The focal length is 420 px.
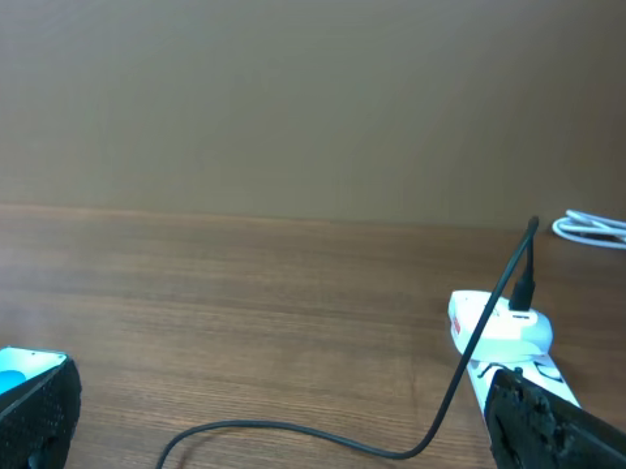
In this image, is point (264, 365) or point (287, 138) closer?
point (264, 365)

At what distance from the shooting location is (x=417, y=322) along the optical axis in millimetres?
427

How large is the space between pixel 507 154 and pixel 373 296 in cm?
29.2

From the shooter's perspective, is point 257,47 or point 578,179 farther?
point 578,179

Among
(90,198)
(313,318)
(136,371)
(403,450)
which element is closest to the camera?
(403,450)

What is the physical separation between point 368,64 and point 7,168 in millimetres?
570

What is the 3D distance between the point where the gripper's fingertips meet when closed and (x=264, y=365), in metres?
0.278

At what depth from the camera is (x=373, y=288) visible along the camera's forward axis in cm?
47.7

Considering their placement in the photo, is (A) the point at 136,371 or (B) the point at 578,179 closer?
(A) the point at 136,371

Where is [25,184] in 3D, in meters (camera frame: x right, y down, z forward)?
(-0.459, -0.080, 0.640)

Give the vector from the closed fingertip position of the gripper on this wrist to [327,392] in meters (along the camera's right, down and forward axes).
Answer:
(0.018, 0.091, 0.242)

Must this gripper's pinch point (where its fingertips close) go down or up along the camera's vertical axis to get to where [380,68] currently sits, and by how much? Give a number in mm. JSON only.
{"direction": "up", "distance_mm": 247}

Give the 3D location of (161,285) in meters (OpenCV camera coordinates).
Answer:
(-0.170, 0.058, 0.462)

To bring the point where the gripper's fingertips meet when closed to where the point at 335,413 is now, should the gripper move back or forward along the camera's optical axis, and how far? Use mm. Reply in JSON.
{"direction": "forward", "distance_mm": 224}

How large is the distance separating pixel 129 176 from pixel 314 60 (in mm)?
323

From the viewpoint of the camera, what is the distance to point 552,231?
0.634 meters

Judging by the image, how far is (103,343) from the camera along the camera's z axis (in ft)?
1.224

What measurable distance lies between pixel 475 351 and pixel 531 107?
0.370m

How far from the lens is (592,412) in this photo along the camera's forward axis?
0.336m

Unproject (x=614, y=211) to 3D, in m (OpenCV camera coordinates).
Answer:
(0.421, -0.032, 0.617)

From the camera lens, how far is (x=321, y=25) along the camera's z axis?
526mm

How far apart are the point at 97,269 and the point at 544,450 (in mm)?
507

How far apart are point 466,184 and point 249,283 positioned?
1.114 feet

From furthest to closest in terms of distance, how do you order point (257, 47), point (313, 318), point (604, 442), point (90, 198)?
point (90, 198), point (257, 47), point (313, 318), point (604, 442)

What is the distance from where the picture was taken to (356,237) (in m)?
0.592

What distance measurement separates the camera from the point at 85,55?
552mm

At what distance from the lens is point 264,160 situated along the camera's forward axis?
1.987 feet
